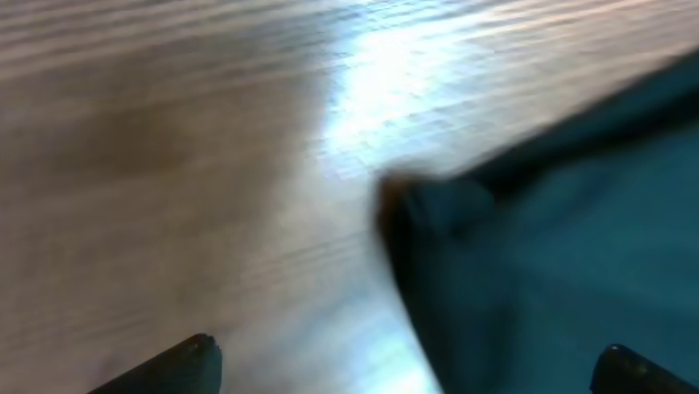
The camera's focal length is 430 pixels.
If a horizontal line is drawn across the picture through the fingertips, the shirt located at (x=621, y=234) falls above it.
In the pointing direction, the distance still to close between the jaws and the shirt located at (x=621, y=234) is 8.3 cm.
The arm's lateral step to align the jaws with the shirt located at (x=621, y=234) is 8.7 cm to the right.
